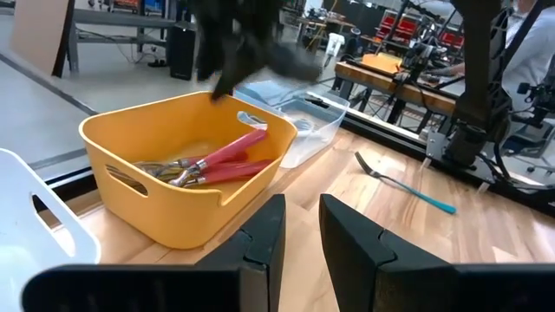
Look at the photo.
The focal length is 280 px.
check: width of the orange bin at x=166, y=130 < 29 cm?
Yep.
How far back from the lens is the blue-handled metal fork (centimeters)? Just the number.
42.5
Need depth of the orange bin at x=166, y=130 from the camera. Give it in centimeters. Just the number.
33.3
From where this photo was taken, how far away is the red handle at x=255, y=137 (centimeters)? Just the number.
36.8
